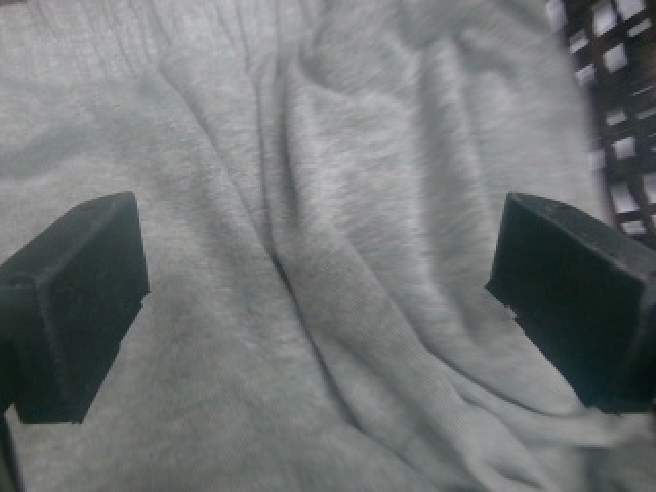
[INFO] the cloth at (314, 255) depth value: 0.117 meters
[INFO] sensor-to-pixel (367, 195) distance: 0.135 meters
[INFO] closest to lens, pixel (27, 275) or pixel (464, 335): Pixel (27, 275)
